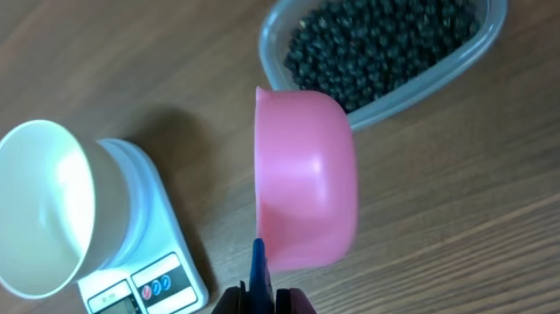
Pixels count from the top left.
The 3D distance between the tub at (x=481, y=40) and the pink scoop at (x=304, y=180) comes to 18.3 centimetres.
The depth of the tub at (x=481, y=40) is 24.0 centimetres.
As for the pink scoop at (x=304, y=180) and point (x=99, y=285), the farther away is point (x=99, y=285).
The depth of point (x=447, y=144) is 30.8 centimetres.
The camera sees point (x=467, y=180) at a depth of 30.0 centimetres.
